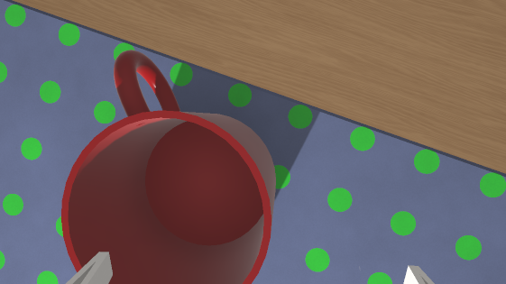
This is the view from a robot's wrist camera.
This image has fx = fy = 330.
Within 4.7 cm, is the end effector aimed at the mug at (x=170, y=191)?
Answer:
no
Is the gripper currently to the right of the spot at (x=1, y=144), so that it must move left?
Answer:
yes
left or right to line up w/ the spot at (x=279, y=201)? Reply in plain English.
Answer:
right
gripper pushed 8 cm where it points... still short of the spot at (x=393, y=163)?
Answer:
yes
Relative to where the hand is now, is the spot at (x=393, y=163) left or right? Reply in plain English.
Answer:
Right!
